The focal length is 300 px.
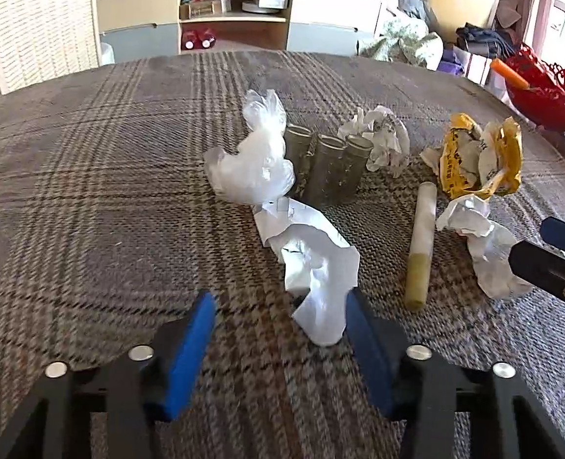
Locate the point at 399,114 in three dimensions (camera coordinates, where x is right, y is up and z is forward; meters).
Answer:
(0.123, 0.120, 0.283)

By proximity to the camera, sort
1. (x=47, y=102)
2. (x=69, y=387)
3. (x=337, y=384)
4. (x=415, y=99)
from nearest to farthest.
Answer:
(x=69, y=387), (x=337, y=384), (x=47, y=102), (x=415, y=99)

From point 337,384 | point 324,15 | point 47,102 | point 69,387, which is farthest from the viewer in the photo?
point 324,15

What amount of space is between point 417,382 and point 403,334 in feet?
0.07

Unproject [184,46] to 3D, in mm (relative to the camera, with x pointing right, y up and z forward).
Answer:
(-468, 865, 1190)

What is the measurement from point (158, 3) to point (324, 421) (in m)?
1.43

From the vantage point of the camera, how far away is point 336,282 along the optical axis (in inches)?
5.34

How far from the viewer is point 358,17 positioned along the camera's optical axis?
1.16 metres

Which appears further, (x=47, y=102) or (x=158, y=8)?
(x=158, y=8)

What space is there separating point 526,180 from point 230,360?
32.7 cm

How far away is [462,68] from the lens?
4.027 feet

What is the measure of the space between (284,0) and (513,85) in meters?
1.11

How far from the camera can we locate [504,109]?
15.35 inches

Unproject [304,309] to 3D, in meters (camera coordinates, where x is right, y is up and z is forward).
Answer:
(0.009, -0.033, 0.121)

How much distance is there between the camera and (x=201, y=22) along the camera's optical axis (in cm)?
113.4

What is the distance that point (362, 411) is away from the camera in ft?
0.34

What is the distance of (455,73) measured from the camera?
4.017 ft

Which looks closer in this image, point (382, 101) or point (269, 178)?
point (269, 178)

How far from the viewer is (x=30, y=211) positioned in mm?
147

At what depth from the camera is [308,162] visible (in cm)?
16.1

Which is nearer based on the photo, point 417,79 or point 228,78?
point 228,78

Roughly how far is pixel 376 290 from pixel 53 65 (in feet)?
2.71

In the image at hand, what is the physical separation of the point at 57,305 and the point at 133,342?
0.05 metres
